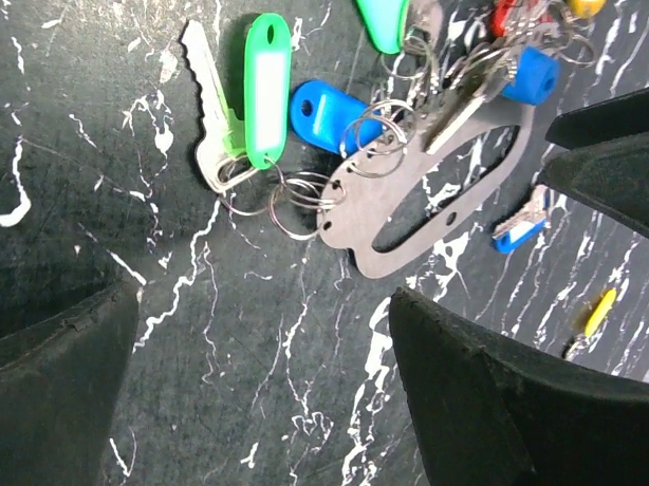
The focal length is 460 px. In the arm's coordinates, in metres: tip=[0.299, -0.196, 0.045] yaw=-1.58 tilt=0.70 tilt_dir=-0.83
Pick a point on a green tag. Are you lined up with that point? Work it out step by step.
Green tag: at (269, 37)
Where the gripper would land if it went straight down: (223, 258)
Error right in the image ≈ 0.016 m
Error up in the image ≈ 0.076 m
Image right, in the arm's axes = (cos(yaw), sin(yaw)) = (cos(-1.58), sin(-1.58)) = (-0.009, -1.000)
Image up, in the arm's axes = (-sin(yaw), cos(yaw)) = (1.000, -0.009)
Move = error right × image right + error up × image up = 0.016 × (-0.009, -1.000) + 0.076 × (1.000, -0.009) = (0.076, -0.017) m
New position = tip + move = (0.299, -0.196) + (0.076, -0.017) = (0.375, -0.213) m
Length of the move = √(0.076² + (-0.017)²) = 0.078 m
Lined up (within 0.02 m)? 0.078 ≥ 0.02, so no
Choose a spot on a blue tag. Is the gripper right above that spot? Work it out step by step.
Blue tag: at (325, 110)
Where the gripper would land if it went straight down: (223, 258)
Error right in the image ≈ 0.038 m
Error up in the image ≈ 0.052 m
Image right, in the arm's axes = (cos(yaw), sin(yaw)) = (cos(-1.58), sin(-1.58)) = (-0.009, -1.000)
Image up, in the arm's axes = (-sin(yaw), cos(yaw)) = (1.000, -0.009)
Move = error right × image right + error up × image up = 0.038 × (-0.009, -1.000) + 0.052 × (1.000, -0.009) = (0.052, -0.038) m
New position = tip + move = (0.299, -0.196) + (0.052, -0.038) = (0.351, -0.234) m
Length of the move = √(0.052² + (-0.038)²) = 0.064 m
Lined up (within 0.02 m)? 0.064 ≥ 0.02, so no
